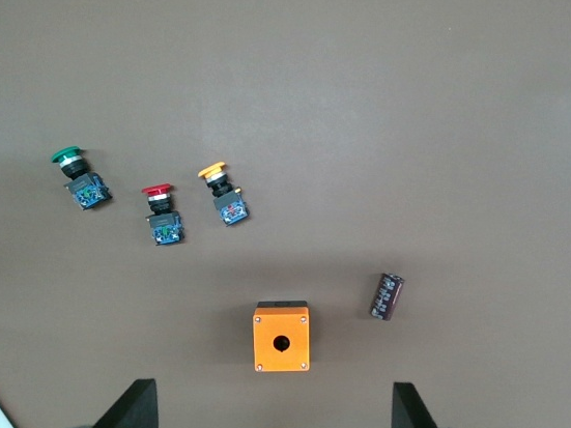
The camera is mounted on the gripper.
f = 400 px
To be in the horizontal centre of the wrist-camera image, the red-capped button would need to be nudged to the right.
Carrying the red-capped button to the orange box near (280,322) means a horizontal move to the right in the frame.
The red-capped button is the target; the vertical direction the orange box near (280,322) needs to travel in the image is up.
